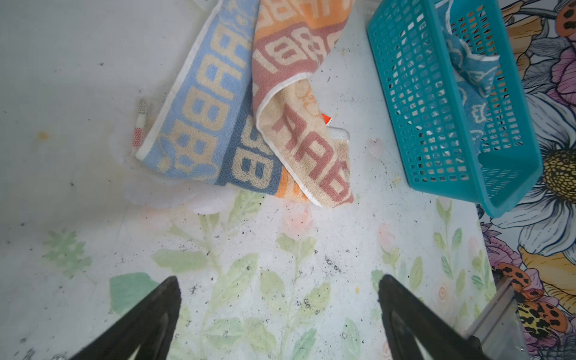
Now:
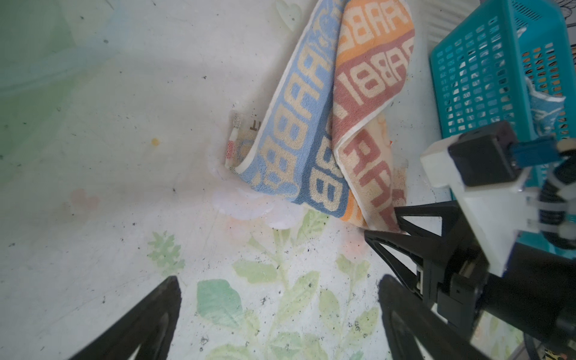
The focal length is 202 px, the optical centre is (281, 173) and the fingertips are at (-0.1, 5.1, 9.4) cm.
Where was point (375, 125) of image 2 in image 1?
[297, 97]
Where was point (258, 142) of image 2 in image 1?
[160, 125]
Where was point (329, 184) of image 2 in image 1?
[258, 162]
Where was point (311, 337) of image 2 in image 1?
[254, 321]
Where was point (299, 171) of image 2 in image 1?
[221, 152]
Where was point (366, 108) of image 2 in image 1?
[281, 75]
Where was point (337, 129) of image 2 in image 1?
[254, 102]
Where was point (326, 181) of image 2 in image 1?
[254, 160]
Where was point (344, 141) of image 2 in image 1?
[260, 113]
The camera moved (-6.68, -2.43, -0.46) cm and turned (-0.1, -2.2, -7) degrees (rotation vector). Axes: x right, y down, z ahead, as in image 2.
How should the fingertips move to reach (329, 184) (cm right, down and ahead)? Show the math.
Same point in image 1: (258, 162)
Lens distortion: small
Without the rotation = (258, 162) rotated by (0.1, 2.2, 7) degrees = (267, 159)
Shift in x = 267 - 329 = -62 px
Pixels from centre = 267 - 281 = -14 px
Depth = (focal length * move right - pixels from centre * move ahead) / shift = (202 * (-6.68) - (-14) * (-0.46)) / (-62) = (-1349.36 - 6.44) / (-62) = -1355.8 / (-62) = 21.9 cm
Right of the camera = (x - centre x) * depth / focal length = (329 - 281) * 21.9 / 202 = 5.2 cm
Down from the camera = (y - centre y) * depth / focal length = (184 - 173) * 21.9 / 202 = 1.2 cm
From the fingertips = (right, down, depth) - fingertips = (5.2, 1.2, 21.9) - (-0.1, 5.1, 9.4) = (5.3, -3.9, 12.5) cm
Would the fingertips close on that exact spot? no
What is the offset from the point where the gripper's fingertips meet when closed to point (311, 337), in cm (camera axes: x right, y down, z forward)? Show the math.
Same point in image 1: (254, 321)
Lens distortion: small
Without the rotation = (254, 321) rotated by (0.1, 2.2, 7) degrees = (244, 316)
Shift in x = 244 - 311 = -67 px
Pixels from centre = 244 - 281 = -37 px
Depth = (focal length * move right - pixels from centre * move ahead) / shift = (202 * (-6.68) - (-37) * (-0.46)) / (-67) = (-1349.36 - 17.02) / (-67) = -1366.38 / (-67) = 20.4 cm
Right of the camera: about 3.1 cm
Down from the camera: about 15.5 cm
From the fingertips = (right, down, depth) - fingertips = (3.1, 15.5, 20.4) - (-0.1, 5.1, 9.4) = (3.2, 10.4, 11.0) cm
Would the fingertips close on that exact spot? no
